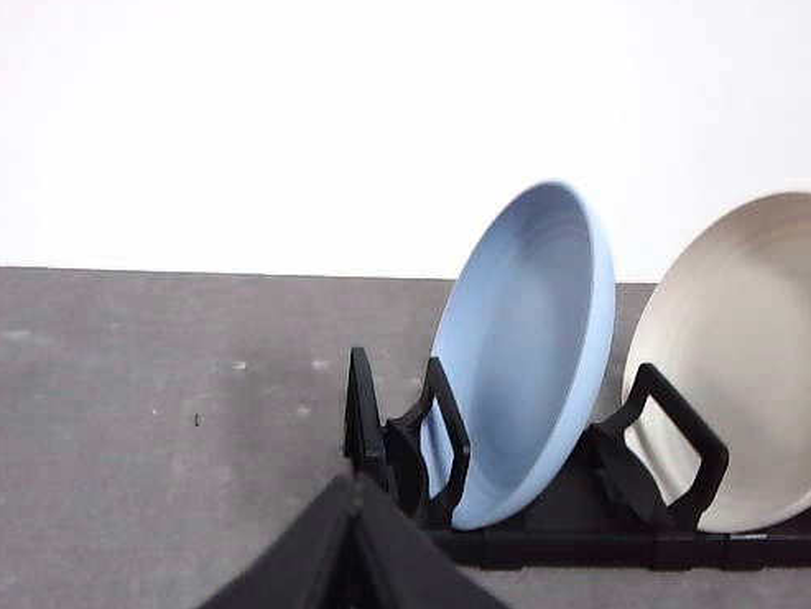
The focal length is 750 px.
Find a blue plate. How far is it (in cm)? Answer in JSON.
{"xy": [522, 346], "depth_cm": 45.5}
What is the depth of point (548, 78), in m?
0.717
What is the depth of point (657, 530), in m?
0.434
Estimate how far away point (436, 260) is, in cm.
80.1
